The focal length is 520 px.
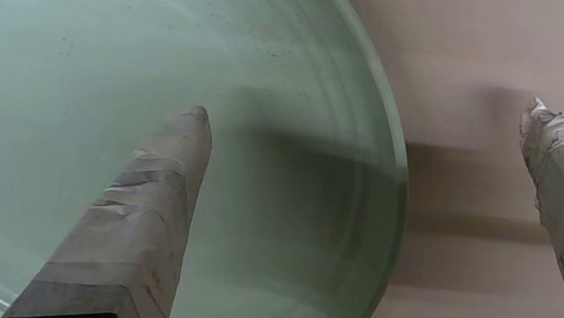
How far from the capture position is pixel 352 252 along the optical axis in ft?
0.545

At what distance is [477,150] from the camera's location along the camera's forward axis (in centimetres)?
14.4

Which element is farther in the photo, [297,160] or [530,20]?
[297,160]

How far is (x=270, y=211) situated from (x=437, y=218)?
0.053m

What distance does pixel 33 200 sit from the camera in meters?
0.183

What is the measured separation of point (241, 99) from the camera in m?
0.153

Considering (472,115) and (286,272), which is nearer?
(472,115)

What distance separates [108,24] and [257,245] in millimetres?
83

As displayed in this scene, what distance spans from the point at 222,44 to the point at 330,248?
0.073 meters

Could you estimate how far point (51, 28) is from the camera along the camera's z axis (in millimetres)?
151

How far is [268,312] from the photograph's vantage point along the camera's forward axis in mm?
187

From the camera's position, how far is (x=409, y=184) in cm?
15.4

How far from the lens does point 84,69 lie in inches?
6.14

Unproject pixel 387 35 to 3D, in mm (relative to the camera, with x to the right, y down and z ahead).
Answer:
(28, -32, 134)

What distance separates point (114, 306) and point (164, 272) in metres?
0.019

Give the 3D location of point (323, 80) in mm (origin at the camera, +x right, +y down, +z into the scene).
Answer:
(11, -22, 144)

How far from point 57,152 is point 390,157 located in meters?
0.105

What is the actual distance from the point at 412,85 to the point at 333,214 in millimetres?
49

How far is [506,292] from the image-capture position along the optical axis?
164 millimetres

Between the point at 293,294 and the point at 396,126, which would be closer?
the point at 396,126

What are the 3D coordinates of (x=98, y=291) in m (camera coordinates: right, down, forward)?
(-0.027, 0.020, 0.080)
